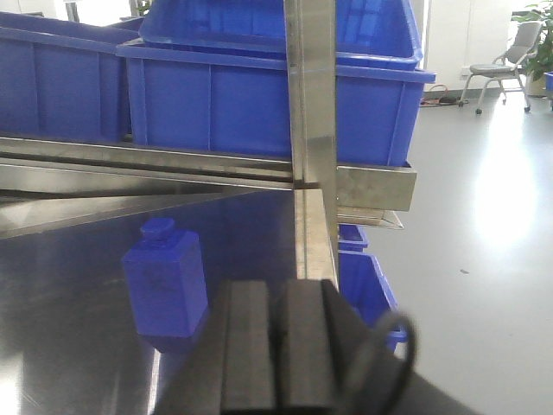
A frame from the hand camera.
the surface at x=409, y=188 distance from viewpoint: 66.0 centimeters
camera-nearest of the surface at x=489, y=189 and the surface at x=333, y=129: The surface at x=333, y=129
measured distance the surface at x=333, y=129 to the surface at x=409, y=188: 16.9 centimeters
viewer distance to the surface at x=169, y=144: 67.8 centimeters
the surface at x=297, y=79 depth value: 56.2 centimeters
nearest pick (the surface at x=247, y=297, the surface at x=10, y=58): The surface at x=247, y=297
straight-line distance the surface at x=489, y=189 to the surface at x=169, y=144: 213.1 centimeters
